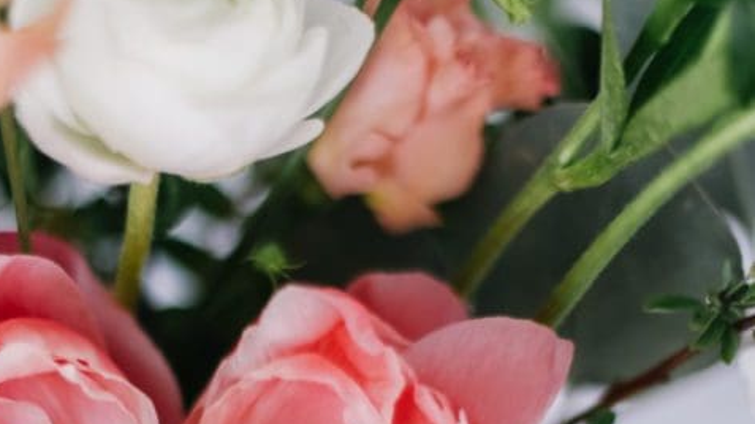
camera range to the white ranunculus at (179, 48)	15 in
